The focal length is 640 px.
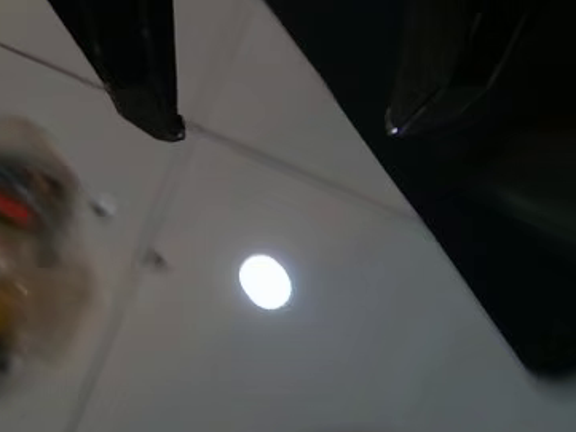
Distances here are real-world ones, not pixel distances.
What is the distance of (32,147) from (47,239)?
0.351 feet

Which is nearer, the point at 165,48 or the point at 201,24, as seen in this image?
the point at 165,48

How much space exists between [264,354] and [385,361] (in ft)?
0.477

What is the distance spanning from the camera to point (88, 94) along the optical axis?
2.253ft

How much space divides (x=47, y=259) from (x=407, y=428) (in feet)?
1.586

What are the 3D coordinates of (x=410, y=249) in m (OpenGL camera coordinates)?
(0.136, -0.037, -0.719)

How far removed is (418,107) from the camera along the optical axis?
103 millimetres

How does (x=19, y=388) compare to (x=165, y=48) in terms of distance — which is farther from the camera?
(x=19, y=388)

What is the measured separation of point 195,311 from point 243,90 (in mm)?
267

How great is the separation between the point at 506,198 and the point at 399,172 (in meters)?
0.115

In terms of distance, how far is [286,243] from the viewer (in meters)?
0.723

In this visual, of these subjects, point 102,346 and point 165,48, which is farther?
point 102,346

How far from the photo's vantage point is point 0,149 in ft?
2.233

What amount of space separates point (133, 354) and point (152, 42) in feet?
2.397

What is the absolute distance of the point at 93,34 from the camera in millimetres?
74

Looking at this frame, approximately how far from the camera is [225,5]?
0.668m

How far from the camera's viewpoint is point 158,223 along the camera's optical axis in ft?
2.353

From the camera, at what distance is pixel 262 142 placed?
0.694 m

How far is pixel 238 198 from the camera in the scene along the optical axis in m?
0.709

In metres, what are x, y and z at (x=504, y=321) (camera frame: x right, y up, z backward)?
(0.247, -0.120, -0.746)

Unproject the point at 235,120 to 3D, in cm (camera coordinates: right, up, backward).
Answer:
(-5.8, 10.5, -69.0)
